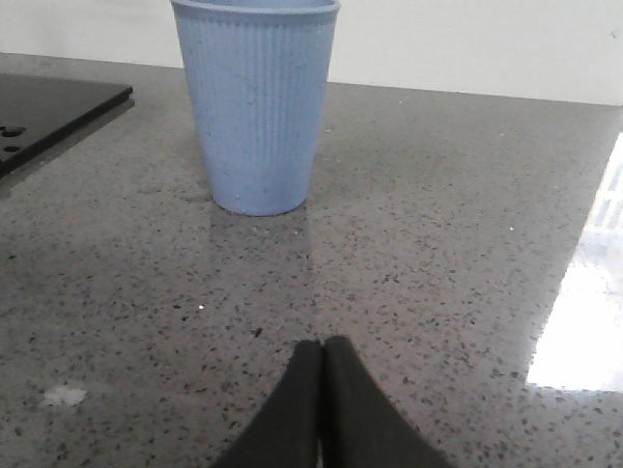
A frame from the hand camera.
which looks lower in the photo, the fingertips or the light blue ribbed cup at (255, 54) the fingertips
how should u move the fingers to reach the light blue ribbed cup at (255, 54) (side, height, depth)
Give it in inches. left: 1.2; up: 2.7; forward: 5.4
